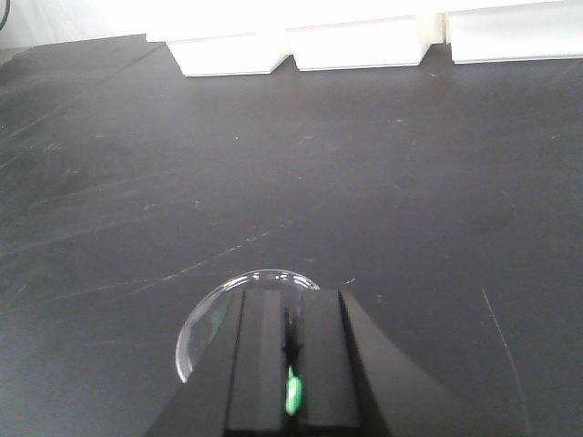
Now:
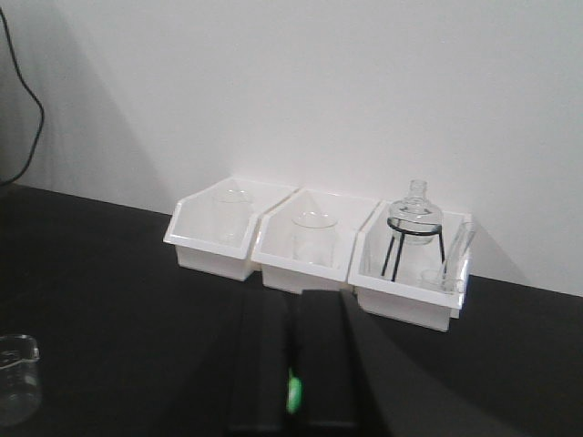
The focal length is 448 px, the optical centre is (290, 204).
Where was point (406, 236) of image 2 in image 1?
out of view
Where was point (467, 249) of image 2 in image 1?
out of view
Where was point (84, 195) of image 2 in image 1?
[89, 35]
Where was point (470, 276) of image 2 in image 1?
out of view
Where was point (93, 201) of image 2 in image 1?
[99, 39]
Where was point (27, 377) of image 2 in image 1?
out of view
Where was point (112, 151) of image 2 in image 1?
out of view
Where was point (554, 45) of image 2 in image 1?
out of view
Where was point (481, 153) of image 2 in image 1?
out of view
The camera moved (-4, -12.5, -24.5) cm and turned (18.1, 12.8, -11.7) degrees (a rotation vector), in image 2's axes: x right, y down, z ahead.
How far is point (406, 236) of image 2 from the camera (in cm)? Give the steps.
Same point in image 1: out of view, so can't triangulate
Depth ~ 64.8 cm
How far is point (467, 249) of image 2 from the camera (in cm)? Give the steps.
Same point in image 1: out of view, so can't triangulate
Depth ~ 62.8 cm
